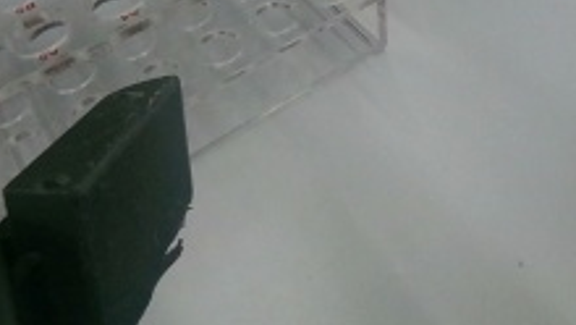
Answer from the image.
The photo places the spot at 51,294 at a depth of 78 millimetres.
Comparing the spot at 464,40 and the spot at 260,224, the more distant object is the spot at 464,40.
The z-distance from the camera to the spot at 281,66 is 222 millimetres.
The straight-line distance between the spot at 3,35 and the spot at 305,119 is 104 millimetres.
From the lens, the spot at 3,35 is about 171 millimetres away.
